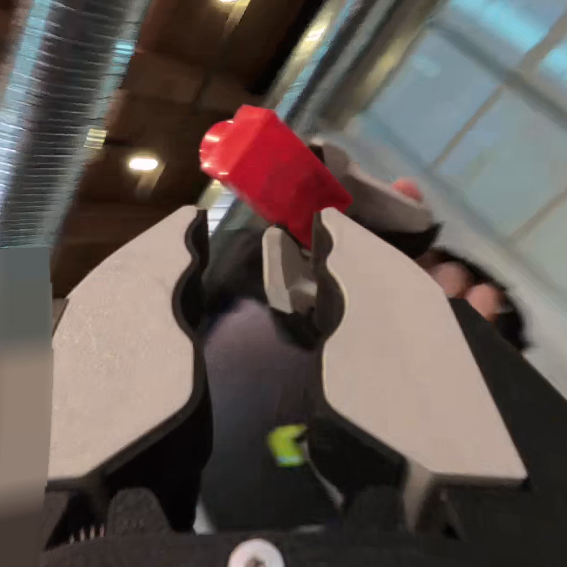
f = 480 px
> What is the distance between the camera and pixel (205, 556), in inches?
2 inches
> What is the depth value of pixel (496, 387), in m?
0.08 meters
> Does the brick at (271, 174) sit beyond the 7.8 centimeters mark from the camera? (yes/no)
yes
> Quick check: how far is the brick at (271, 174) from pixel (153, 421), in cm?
13 centimeters
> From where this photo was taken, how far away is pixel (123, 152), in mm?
3239 millimeters
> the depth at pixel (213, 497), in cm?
193 centimeters
